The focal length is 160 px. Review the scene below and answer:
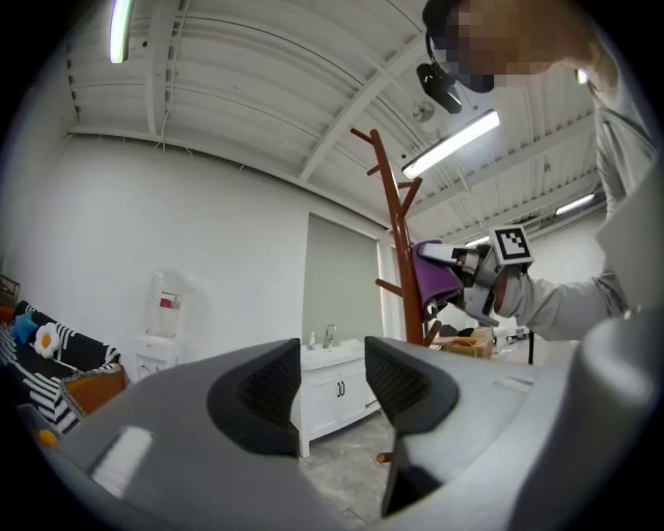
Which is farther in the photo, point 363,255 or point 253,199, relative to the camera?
point 363,255

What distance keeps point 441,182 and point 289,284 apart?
247.7cm

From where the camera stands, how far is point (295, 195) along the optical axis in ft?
6.19

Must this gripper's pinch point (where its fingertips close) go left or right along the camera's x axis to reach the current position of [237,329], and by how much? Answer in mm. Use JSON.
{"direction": "left", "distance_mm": 824}

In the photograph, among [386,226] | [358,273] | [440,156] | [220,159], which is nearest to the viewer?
[440,156]

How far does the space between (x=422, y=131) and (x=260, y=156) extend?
1813 millimetres

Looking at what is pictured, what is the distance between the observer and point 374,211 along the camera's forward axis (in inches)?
96.70

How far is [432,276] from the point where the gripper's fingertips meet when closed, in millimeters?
211

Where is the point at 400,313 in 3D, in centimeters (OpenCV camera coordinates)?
(118.1, 88.1, 259.7)

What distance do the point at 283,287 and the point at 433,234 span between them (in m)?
3.41

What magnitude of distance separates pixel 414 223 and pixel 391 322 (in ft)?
6.38

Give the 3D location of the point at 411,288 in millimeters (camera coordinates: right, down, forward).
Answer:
(142, 45, 271)

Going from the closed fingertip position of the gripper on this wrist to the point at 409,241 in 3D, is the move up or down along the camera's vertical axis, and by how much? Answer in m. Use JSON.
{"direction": "up", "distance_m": 0.102}

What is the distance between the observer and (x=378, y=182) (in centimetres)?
198.5

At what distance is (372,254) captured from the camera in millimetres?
2602

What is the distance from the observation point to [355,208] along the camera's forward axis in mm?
2258

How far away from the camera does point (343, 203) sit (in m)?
2.14

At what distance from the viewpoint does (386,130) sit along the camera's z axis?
4.217ft

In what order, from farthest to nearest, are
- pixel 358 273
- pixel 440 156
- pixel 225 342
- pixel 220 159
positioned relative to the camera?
pixel 358 273 → pixel 220 159 → pixel 440 156 → pixel 225 342

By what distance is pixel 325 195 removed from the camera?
1984mm

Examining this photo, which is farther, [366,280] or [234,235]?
[366,280]

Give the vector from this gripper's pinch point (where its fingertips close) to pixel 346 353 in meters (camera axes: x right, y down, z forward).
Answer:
(0.098, 0.773, 1.227)

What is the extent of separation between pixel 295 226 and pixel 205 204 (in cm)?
97.1

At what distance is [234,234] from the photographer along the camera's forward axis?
1.33 metres

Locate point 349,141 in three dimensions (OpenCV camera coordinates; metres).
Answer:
(0.157, -1.337, 1.439)

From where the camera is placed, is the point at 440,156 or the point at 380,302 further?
the point at 380,302

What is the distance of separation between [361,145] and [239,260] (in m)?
1.75
